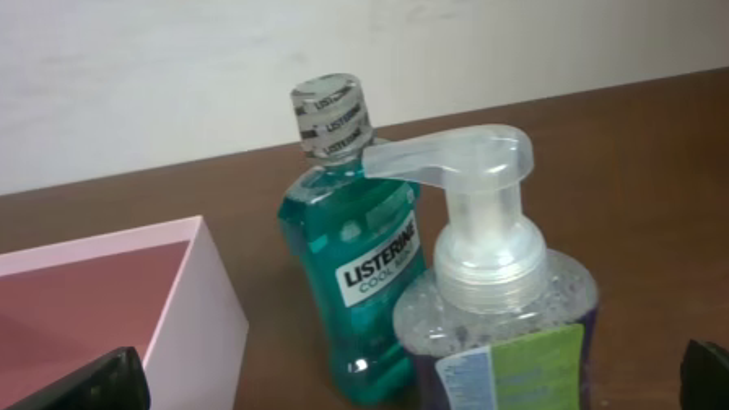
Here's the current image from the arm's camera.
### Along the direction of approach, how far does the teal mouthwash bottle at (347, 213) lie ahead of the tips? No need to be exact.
Around 136mm

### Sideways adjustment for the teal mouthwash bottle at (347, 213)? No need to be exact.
Left 24mm

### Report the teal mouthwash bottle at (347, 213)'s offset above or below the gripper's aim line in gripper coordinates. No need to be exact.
Down 39mm

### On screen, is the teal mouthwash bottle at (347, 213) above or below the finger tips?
Above

